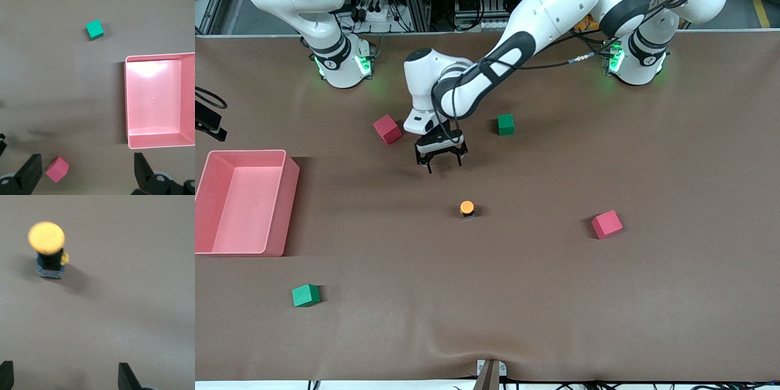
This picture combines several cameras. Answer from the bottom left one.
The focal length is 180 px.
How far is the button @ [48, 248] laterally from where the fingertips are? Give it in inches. Left by 0.8 in.
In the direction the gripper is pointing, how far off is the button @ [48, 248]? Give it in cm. 3.4 cm.
